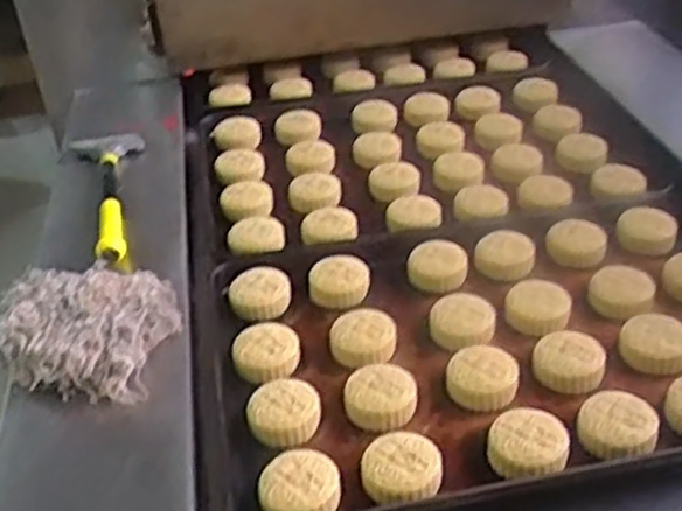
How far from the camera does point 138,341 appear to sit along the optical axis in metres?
0.83

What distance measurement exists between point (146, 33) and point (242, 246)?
1.688 ft

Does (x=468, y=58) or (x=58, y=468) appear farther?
(x=468, y=58)

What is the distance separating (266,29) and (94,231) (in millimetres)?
554

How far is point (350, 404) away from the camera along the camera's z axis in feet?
2.62

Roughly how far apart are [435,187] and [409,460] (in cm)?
49.5

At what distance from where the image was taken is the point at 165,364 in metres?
0.84

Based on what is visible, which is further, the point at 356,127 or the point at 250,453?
the point at 356,127

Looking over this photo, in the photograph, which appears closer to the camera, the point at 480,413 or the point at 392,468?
the point at 392,468

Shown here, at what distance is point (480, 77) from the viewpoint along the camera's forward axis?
139.3 centimetres

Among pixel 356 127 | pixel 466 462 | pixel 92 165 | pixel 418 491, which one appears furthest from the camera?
pixel 356 127

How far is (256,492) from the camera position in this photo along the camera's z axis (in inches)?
28.04

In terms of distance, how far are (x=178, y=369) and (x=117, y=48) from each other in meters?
0.73

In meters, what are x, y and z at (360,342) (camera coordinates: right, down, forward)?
(0.020, 0.090, 0.872)

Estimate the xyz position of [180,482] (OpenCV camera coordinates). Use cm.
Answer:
(-13.5, 19.1, 71.3)

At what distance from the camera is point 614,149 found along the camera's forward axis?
1228 mm

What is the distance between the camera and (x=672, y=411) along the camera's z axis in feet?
2.49

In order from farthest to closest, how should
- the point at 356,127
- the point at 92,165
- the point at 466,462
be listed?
the point at 356,127, the point at 92,165, the point at 466,462

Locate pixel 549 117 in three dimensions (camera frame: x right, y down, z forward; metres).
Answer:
(0.311, -0.206, 1.252)

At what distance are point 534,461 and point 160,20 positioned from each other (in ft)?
3.08

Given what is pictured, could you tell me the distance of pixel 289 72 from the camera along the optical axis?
55.39 inches

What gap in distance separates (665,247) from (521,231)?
0.17 metres

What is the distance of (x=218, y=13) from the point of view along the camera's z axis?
132.7 cm
